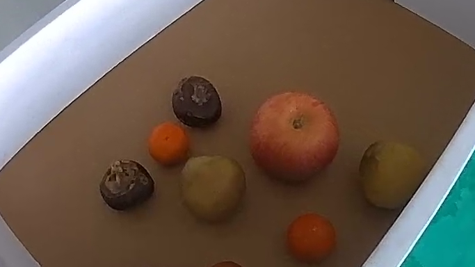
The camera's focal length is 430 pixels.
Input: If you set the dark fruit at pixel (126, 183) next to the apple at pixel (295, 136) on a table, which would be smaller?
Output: dark fruit
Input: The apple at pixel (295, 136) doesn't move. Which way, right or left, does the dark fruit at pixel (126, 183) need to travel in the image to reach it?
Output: right
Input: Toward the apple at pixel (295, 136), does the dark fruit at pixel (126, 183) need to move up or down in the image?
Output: up
